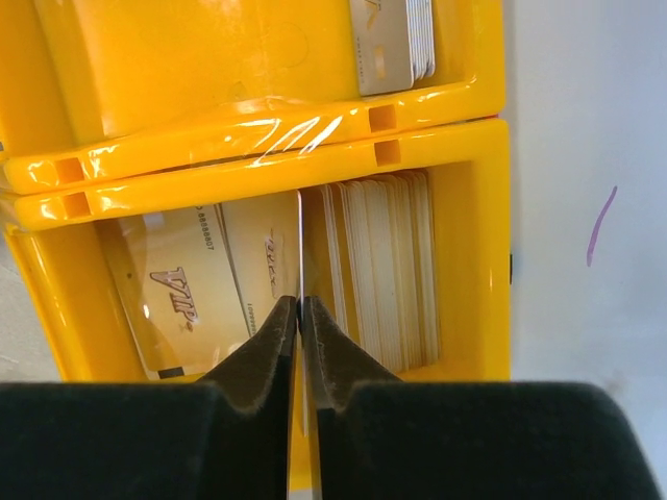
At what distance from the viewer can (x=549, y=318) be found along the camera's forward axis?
199mm

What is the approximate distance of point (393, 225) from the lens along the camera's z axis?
0.179m

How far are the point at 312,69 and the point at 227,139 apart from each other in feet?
0.273

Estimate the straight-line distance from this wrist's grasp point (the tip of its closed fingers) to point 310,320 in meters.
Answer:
0.034

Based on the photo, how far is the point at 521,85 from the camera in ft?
0.562

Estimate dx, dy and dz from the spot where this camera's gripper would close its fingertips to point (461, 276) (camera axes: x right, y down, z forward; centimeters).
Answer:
(5.5, -0.9, 1.0)

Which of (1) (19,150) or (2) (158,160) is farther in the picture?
(1) (19,150)

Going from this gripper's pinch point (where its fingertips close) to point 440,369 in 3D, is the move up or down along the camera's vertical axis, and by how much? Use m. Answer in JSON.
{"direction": "down", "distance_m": 0.034}

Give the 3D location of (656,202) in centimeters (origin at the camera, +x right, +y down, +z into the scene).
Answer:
(13.0, -1.9, 19.0)

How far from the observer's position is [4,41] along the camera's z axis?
153 mm

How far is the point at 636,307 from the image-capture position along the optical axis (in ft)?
0.665

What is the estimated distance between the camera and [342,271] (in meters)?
0.185

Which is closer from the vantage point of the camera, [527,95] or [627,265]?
[527,95]

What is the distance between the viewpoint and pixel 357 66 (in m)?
0.189

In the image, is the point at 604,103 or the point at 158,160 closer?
the point at 158,160

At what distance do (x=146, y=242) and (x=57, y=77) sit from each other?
0.077 m

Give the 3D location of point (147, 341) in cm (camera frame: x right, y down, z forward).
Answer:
(-9.1, 4.4, 21.3)

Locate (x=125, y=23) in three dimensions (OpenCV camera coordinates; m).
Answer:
(-0.084, -0.092, 0.179)

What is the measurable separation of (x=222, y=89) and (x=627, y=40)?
0.156 metres

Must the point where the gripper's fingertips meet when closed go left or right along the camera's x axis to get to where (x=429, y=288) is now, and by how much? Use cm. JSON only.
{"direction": "right", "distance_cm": 5.0}

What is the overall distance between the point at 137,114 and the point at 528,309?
18.7 cm

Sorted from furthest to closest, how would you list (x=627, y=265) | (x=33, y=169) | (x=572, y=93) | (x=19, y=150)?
(x=627, y=265) → (x=572, y=93) → (x=19, y=150) → (x=33, y=169)

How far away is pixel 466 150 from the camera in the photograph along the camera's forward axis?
0.129 m

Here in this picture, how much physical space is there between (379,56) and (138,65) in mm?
100

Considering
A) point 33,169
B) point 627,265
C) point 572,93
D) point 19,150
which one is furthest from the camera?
point 627,265

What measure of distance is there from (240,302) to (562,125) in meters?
0.153

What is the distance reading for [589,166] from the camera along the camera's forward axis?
0.601 feet
